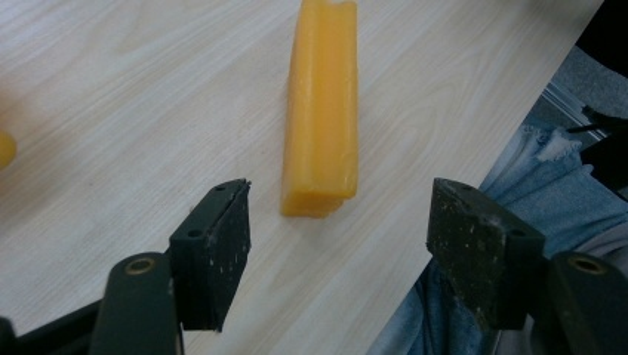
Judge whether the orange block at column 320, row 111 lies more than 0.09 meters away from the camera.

Yes

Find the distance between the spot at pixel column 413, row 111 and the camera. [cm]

24 centimeters.

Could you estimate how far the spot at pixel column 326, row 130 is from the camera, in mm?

140 millimeters or so.

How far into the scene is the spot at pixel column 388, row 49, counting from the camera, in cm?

Somewhere near 26 centimeters.

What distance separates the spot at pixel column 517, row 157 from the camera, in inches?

It's roughly 12 inches from the lens.

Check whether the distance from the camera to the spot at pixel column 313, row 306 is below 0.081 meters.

No

